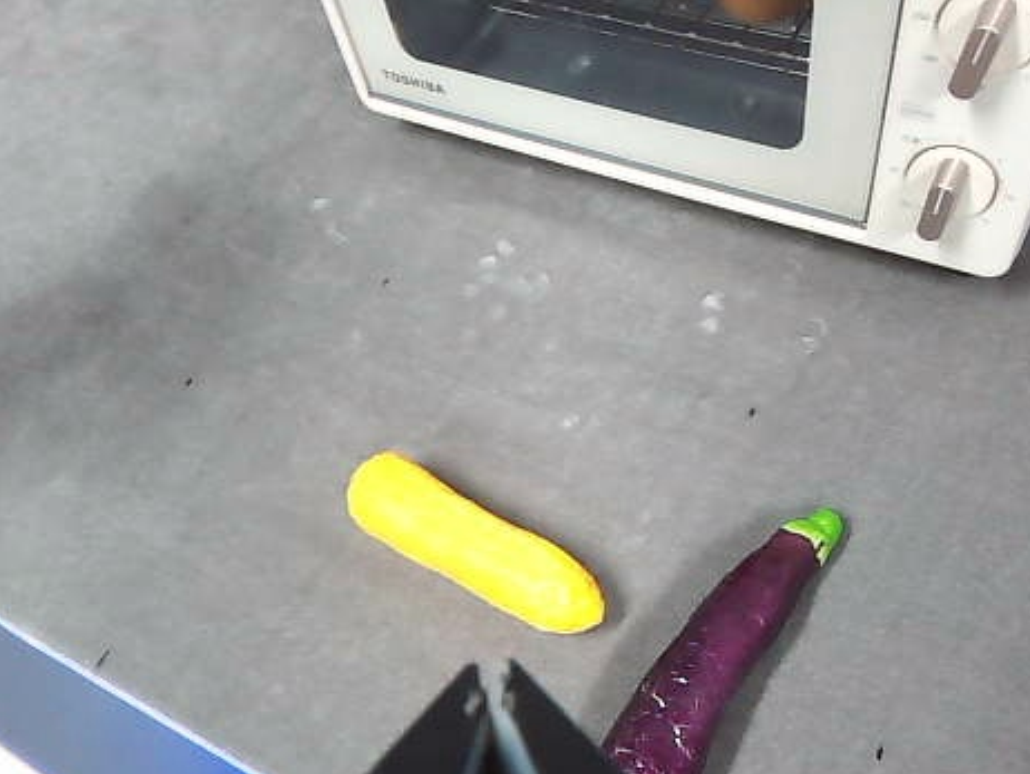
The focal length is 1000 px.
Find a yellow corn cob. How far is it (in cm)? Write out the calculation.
Position in the image: (471, 543)
Edges: (351, 475), (601, 621)
Span in the image = sqrt((601 - 351)**2 + (621 - 475)**2) = 290 px
Physical span ~ 13.0 cm
Distance = focal length * physical span / span in the image = 1000 * 13.0 / 290 = 44.8 cm
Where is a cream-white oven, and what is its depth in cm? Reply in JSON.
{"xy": [743, 85], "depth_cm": 43.5}
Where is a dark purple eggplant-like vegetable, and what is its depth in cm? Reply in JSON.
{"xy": [725, 661], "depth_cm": 38.7}
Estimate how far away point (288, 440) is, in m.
0.513
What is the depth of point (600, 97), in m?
0.484
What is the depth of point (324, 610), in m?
0.464
